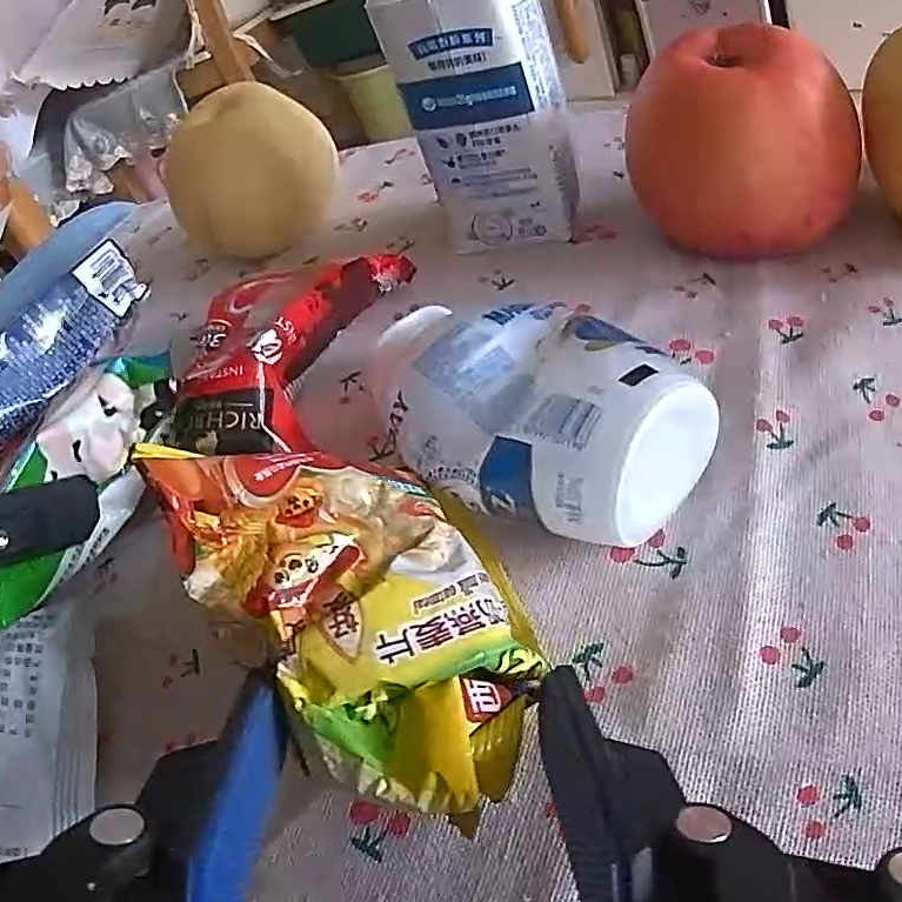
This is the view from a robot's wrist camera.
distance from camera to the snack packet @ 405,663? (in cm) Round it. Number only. 10
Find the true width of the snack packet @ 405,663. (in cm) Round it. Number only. 4
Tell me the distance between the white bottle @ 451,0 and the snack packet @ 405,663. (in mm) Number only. 186
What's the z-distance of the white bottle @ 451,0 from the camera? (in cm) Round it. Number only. 17
